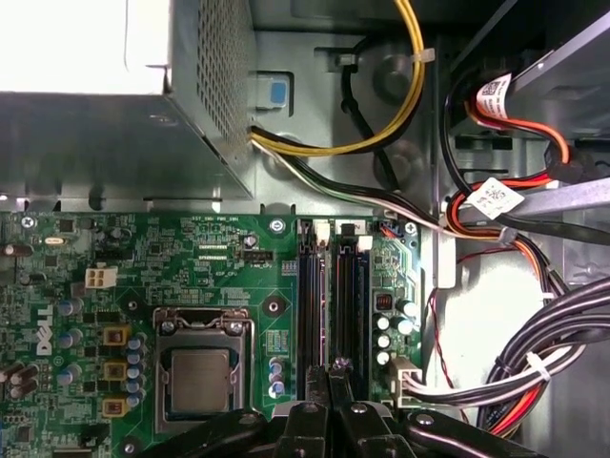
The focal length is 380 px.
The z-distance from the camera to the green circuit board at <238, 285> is 20.3 cm.
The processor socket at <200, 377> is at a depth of 19.6 cm.
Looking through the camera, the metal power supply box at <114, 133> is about 8.5 cm away.
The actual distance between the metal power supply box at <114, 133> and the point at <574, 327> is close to 17.5 cm.
